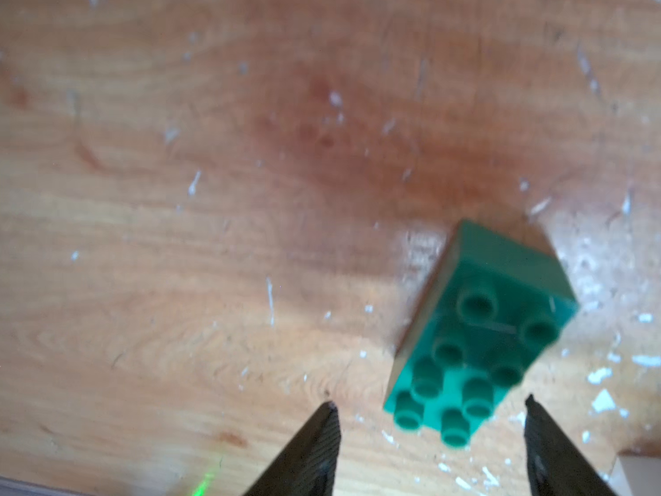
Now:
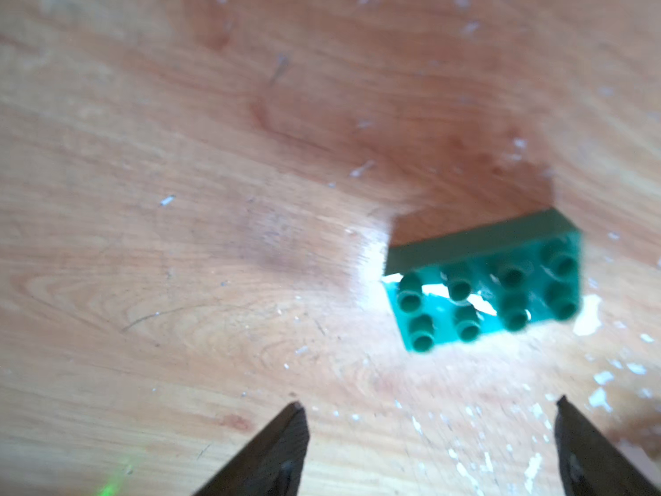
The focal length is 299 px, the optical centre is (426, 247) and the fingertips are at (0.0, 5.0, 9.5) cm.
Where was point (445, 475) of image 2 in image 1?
[447, 489]
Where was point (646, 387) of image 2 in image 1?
out of view
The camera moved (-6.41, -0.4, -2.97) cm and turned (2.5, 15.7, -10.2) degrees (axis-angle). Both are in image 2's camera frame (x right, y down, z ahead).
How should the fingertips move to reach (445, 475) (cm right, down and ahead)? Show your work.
Same point in image 1: (447, 489)
Lens distortion: small
Corrected for the turn = (447, 489) rotated by (-2.5, -15.7, 10.2) degrees = (315, 514)
Shift in x = 315 - 445 = -130 px
Pixels from centre = 315 - 426 = -111 px
Depth = (focal length × move right - pixels from centre × move ahead) / shift = (299 × (-6.41) - (-111) × (-2.97)) / (-130) = (-1916.59 - 329.67) / (-130) = -2246.26 / (-130) = 17.3 cm
Right of the camera ≈ 1.1 cm
Down from the camera ≈ 12.4 cm
From the fingertips = (right, down, depth) - fingertips = (1.1, 12.4, 17.3) - (0.0, 5.0, 9.5) = (1.1, 7.4, 7.8) cm
Between the fingers? no
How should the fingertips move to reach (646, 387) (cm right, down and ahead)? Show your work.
Same point in image 1: out of view, so can't triangulate
Estimated depth ≈ 15.1 cm
Right of the camera ≈ 11.1 cm
Down from the camera ≈ 6.6 cm
From the fingertips = (right, down, depth) - fingertips = (11.1, 6.6, 15.1) - (0.0, 5.0, 9.5) = (11.1, 1.6, 5.6) cm
Between the fingers? no
